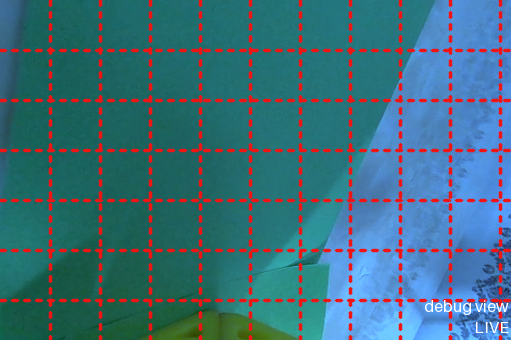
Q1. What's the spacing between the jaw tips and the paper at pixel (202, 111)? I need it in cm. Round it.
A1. 5cm

